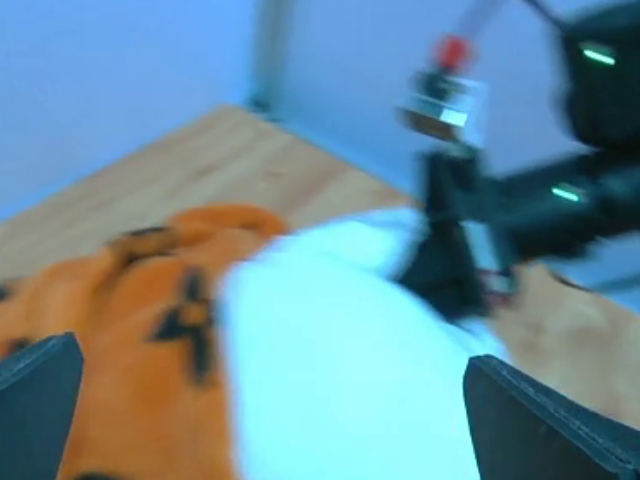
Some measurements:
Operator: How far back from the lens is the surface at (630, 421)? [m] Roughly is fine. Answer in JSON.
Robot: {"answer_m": 0.62}
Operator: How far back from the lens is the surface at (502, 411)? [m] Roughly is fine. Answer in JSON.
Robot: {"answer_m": 0.12}
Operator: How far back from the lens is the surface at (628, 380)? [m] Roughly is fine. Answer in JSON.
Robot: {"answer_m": 0.65}
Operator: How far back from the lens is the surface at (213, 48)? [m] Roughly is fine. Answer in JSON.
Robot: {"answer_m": 0.85}
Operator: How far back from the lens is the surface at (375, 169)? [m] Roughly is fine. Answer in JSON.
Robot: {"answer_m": 0.93}
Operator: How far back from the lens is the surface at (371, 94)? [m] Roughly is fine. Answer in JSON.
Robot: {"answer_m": 0.88}
